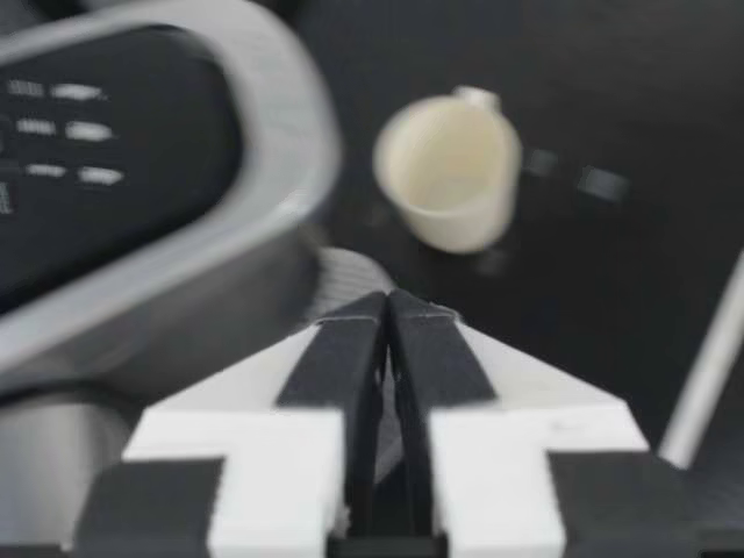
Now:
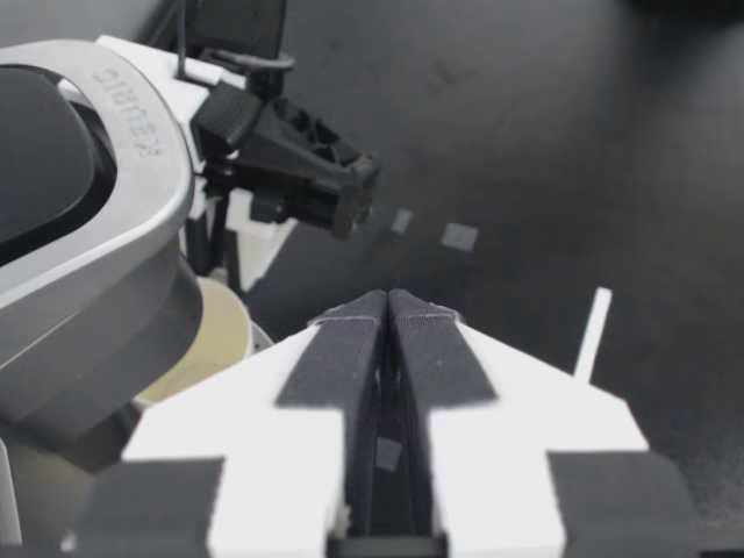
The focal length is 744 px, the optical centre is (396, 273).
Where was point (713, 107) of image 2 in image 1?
out of view
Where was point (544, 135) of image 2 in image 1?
[706, 70]
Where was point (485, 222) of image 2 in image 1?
[628, 168]
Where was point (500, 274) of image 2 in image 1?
[640, 228]
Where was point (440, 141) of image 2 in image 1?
[584, 71]
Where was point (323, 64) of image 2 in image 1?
out of view
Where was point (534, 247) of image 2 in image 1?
[682, 199]
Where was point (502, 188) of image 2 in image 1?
[651, 130]
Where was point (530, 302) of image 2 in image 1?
[672, 262]
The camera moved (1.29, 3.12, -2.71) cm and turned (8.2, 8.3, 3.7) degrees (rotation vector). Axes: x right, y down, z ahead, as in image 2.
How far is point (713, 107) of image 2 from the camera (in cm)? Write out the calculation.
In image 1: out of view, so can't triangulate
Estimated depth ≈ 54.8 cm
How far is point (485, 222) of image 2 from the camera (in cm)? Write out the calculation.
In image 1: (628, 168)
Lens distortion: small
Without the rotation = (628, 168) rotated by (-8.2, -8.3, -3.7) degrees = (509, 266)
Shift in y = 266 − 222 = 44 px
Pixels from centre = 266 − 273 = -7 px
Depth = (focal length × move down − pixels from centre × move ahead) / shift = (744 × 3.12 − (-7) × (-2.71)) / 44 = (2321.28 − 18.97) / 44 = 2302.31 / 44 = 52.3 cm
